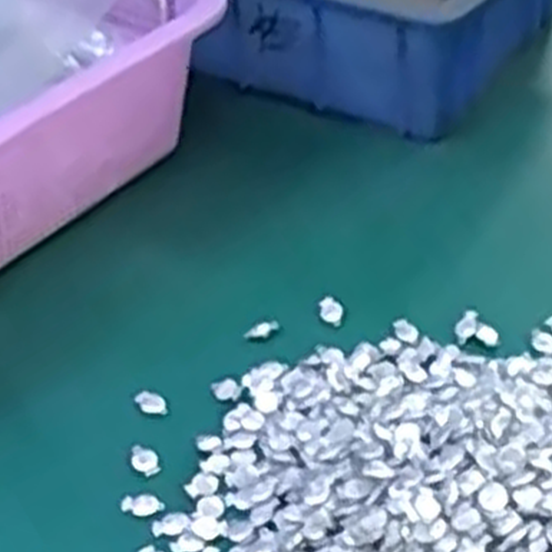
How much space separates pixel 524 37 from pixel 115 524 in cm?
35.6

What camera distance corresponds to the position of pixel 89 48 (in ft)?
1.574

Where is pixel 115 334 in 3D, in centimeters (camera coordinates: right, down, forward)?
(-6.4, 2.4, 42.8)

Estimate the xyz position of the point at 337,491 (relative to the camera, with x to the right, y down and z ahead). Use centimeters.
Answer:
(2.0, 6.8, 33.7)

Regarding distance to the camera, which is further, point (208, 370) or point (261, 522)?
point (208, 370)

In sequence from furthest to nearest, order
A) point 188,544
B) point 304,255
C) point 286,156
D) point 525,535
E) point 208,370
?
point 286,156, point 304,255, point 208,370, point 188,544, point 525,535

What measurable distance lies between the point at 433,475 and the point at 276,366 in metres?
0.099

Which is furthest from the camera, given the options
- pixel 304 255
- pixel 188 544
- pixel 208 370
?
pixel 304 255

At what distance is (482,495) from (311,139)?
25.2 cm

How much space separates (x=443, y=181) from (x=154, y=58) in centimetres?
14.1

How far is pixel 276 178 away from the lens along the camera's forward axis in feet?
1.639

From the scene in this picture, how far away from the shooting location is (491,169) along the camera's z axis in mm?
497

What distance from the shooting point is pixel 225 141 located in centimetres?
53.1

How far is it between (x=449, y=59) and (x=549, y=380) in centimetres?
18.0

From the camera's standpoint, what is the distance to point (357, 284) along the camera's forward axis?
439mm

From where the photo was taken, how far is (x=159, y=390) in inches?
15.76

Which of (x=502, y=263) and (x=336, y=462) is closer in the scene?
(x=336, y=462)

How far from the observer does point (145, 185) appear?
508 millimetres

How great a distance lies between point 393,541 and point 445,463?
0.031 m

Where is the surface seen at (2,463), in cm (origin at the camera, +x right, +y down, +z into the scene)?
(-9.5, 6.5, 37.3)

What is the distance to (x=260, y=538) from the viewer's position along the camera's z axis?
34.3 centimetres

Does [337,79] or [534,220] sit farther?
[337,79]

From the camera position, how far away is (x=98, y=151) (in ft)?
1.542
